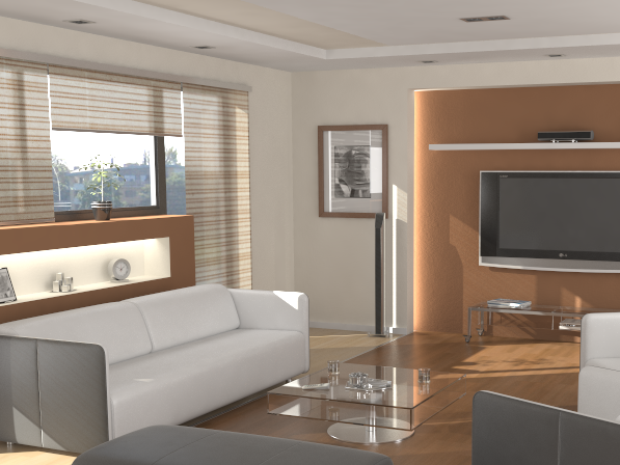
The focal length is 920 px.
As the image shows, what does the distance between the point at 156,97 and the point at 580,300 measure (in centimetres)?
407

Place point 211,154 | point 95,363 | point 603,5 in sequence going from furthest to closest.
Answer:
point 211,154 > point 603,5 > point 95,363

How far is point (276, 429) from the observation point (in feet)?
18.3

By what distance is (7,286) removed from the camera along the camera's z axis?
6066 millimetres

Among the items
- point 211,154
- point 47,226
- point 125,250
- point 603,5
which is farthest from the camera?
point 211,154

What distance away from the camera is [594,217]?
26.2 ft

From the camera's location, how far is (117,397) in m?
5.02

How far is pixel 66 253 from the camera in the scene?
22.1 ft

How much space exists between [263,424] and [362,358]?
6.79 feet

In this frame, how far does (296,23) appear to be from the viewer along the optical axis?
6.64m

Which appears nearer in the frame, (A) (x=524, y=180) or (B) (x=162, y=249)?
(B) (x=162, y=249)

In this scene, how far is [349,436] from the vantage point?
536cm

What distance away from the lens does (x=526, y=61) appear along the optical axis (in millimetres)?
8037

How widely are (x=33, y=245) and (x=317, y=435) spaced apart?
223 cm

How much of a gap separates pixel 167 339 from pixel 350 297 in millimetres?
3031

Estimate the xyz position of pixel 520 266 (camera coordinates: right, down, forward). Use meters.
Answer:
(1.94, 0.31, 8.33)

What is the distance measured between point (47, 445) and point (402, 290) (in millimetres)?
4317

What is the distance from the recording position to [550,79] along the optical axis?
312 inches

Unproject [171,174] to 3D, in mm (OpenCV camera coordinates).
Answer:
(-1152, -478, 7934)

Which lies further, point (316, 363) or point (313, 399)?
point (316, 363)

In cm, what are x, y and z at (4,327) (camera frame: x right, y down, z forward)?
(-170, 54, 532)

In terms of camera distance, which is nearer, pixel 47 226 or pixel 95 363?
pixel 95 363

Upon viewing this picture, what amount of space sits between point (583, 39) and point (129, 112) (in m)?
3.47
